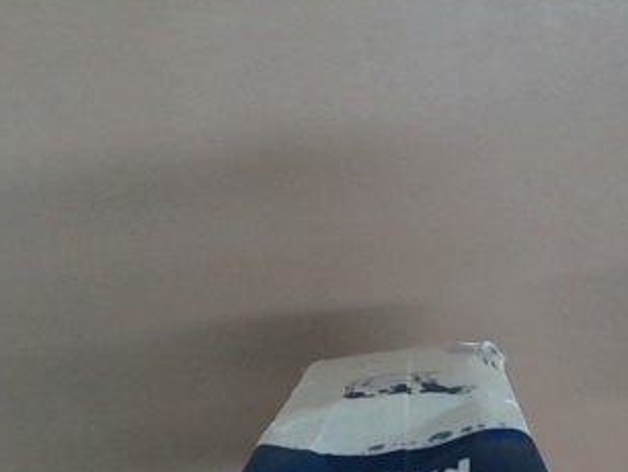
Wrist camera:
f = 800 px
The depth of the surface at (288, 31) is 420 millimetres.
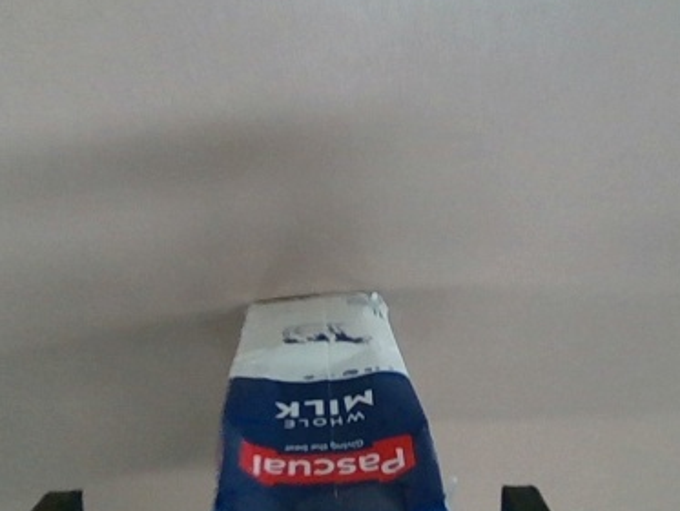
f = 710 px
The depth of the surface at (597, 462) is 410 millimetres.
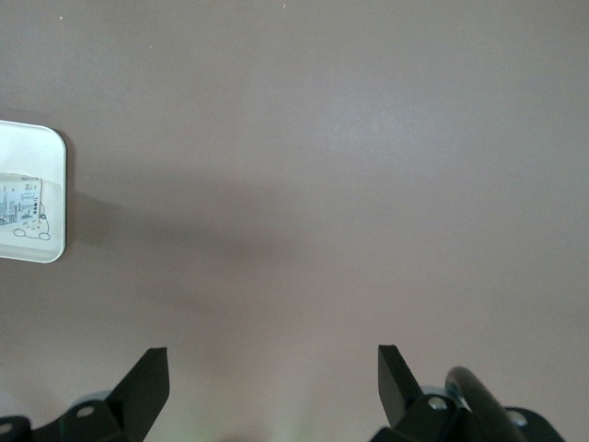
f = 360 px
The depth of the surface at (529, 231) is 559 millimetres.
